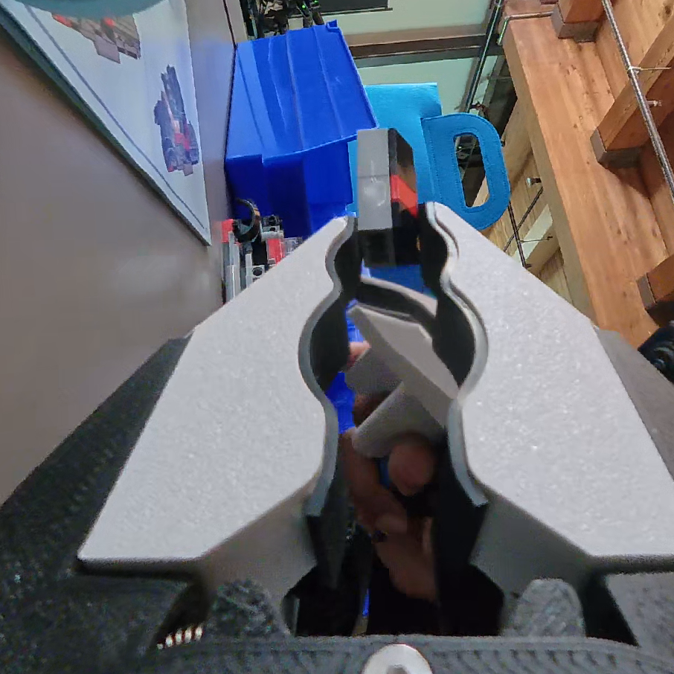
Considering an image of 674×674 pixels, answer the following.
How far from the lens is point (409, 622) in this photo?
0.890 feet

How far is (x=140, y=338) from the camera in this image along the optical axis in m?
0.170

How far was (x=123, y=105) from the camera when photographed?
16.8 centimetres

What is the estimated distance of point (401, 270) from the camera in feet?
2.538

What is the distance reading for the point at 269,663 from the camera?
5.6cm

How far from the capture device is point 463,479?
73 millimetres
